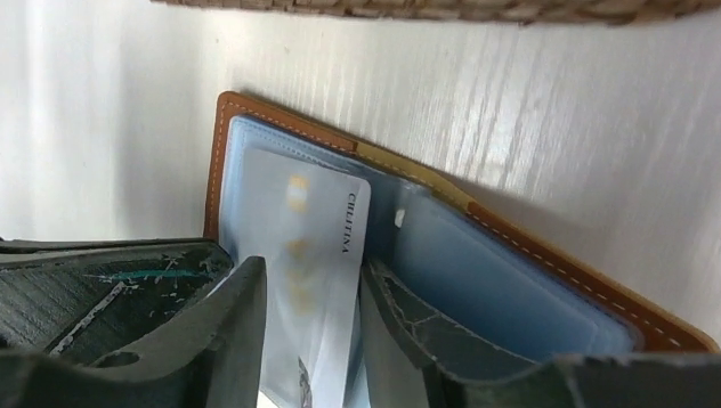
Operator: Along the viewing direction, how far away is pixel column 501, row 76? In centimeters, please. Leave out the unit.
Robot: 12.7
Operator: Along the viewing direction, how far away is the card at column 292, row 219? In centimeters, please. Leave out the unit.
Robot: 15.6
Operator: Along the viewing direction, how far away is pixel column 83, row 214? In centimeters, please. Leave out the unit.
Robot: 24.8
